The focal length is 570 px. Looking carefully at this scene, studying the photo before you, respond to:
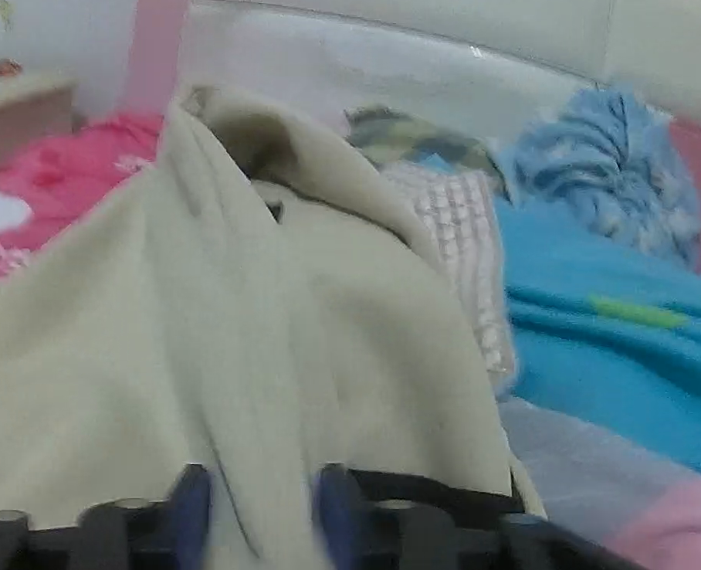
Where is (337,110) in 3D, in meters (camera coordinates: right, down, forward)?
(-0.014, -0.274, 0.878)

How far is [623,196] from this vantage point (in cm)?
59.4

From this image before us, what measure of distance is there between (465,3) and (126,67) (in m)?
0.617

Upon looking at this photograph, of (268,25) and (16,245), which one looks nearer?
(16,245)

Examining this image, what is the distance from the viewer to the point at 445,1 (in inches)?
30.88

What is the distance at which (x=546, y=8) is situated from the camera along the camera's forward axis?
0.749m

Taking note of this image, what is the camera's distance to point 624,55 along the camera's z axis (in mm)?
738

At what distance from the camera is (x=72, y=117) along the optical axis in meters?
1.030

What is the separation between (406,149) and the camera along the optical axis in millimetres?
738

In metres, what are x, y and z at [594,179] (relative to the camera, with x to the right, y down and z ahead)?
(0.278, -0.122, 0.603)

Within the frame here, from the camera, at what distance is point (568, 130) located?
2.145 ft

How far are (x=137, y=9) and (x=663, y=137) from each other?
2.903 feet

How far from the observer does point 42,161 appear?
745mm

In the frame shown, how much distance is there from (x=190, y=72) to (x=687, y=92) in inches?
31.87

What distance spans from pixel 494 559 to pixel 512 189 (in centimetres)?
62.1

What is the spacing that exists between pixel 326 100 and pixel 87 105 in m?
0.565

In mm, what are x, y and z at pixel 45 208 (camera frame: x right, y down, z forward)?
(-362, -99, 622)

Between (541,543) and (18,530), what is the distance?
81 mm

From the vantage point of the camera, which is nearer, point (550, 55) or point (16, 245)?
point (16, 245)

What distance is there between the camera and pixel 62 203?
63.8 centimetres
